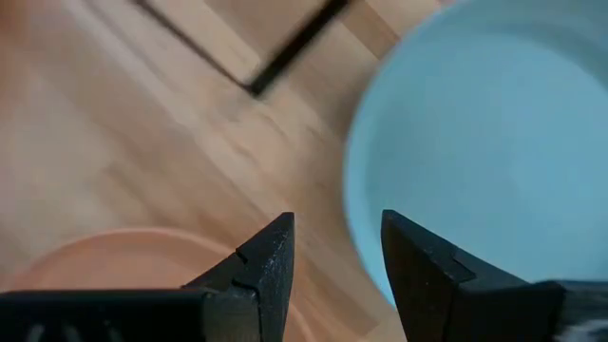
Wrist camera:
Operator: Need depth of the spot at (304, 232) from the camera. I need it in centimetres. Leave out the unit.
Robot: 17.3
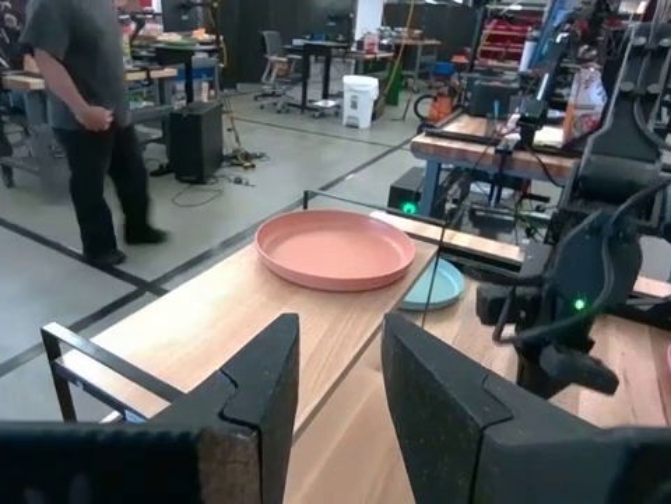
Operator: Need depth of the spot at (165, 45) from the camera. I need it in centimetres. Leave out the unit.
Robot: 379.2
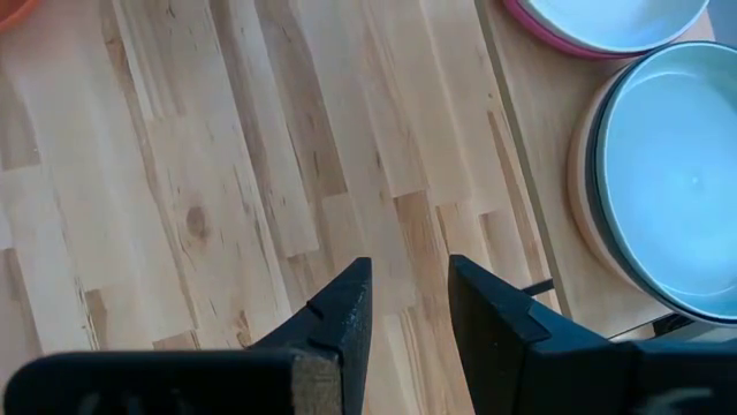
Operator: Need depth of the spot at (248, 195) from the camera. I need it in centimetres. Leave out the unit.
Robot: 37.9
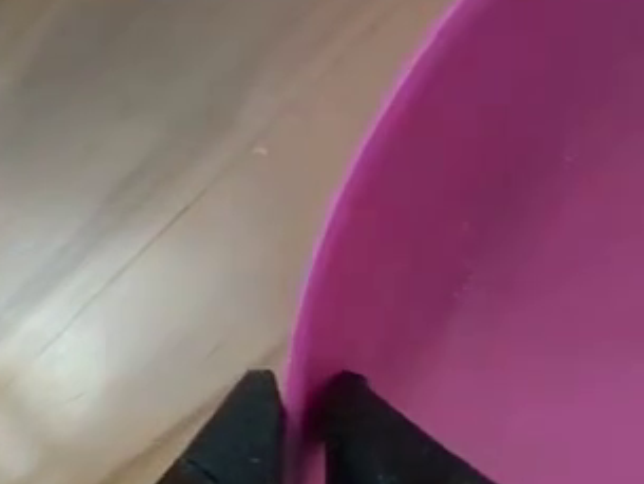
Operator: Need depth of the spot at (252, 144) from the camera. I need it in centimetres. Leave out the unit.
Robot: 11.0
